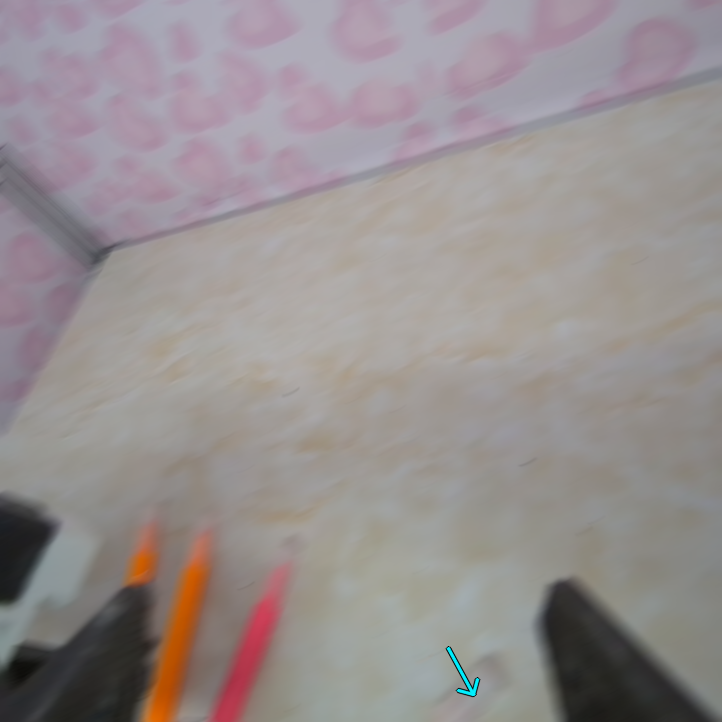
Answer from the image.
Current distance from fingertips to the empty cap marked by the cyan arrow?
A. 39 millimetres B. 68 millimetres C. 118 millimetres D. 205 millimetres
D
